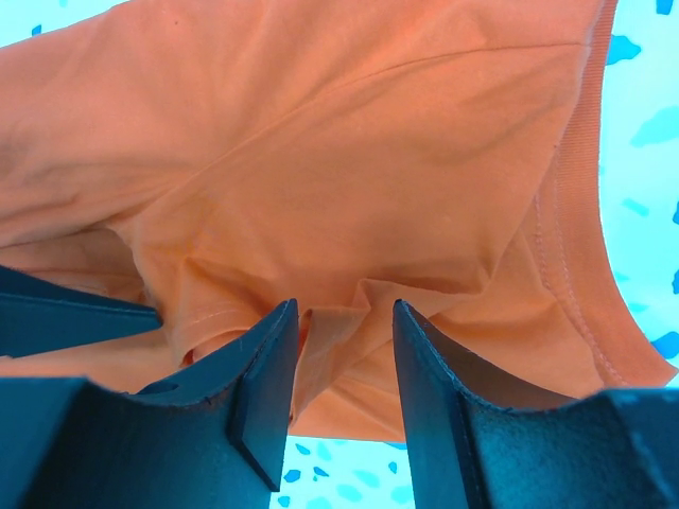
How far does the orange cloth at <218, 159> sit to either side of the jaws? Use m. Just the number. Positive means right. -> -0.054
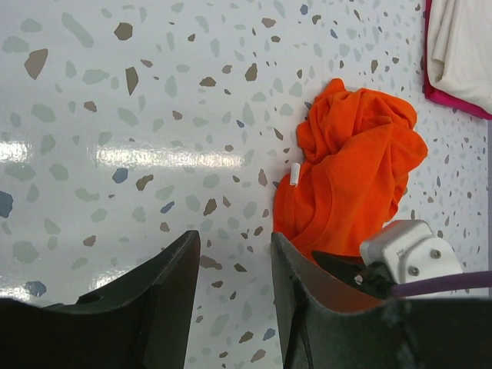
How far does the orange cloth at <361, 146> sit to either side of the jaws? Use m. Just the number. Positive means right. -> 0.134
